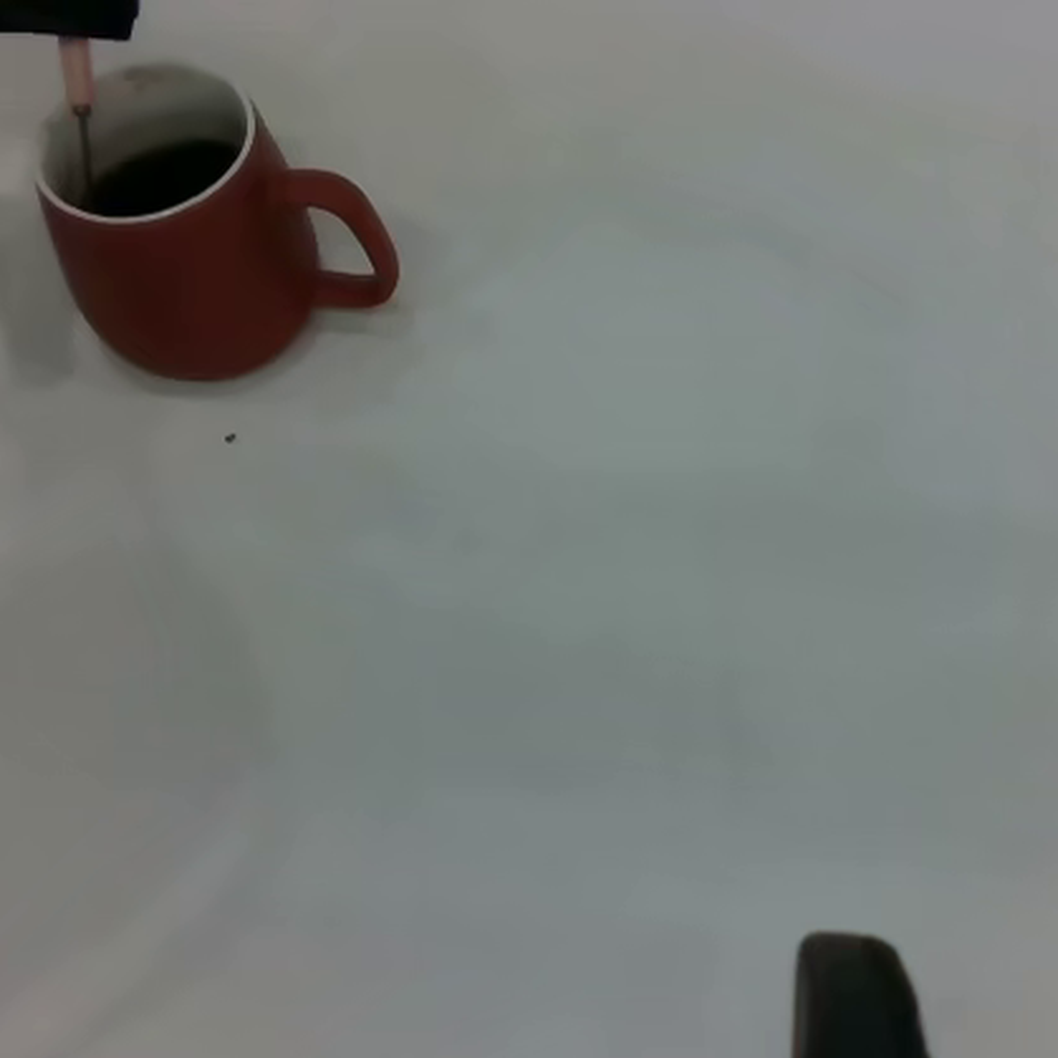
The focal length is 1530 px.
Question: How wide does the hand have to open to take the cup?
Answer: About 9.3 centimetres

Question: For this image, determine the depth of the cup.
Answer: About 53.7 centimetres

